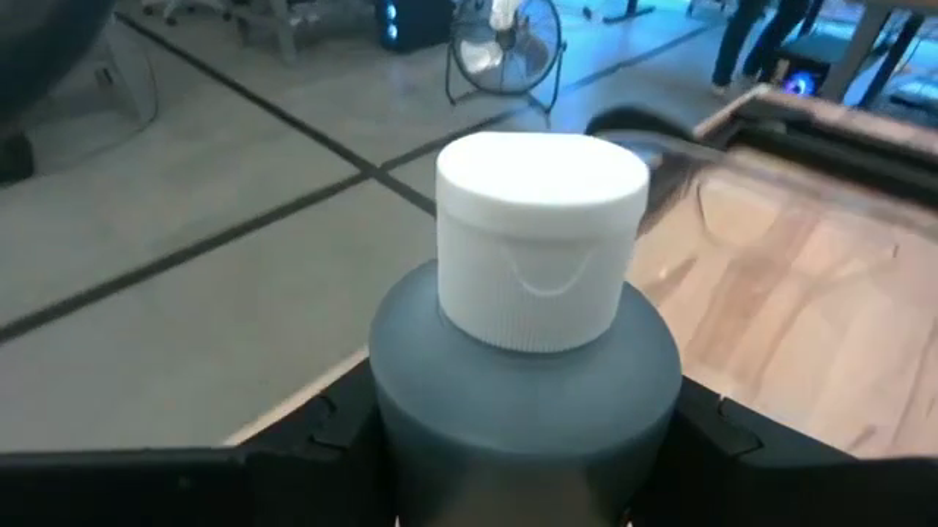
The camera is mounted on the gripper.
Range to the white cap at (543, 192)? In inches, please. 2.3 in.
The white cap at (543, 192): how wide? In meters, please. 0.027 m.
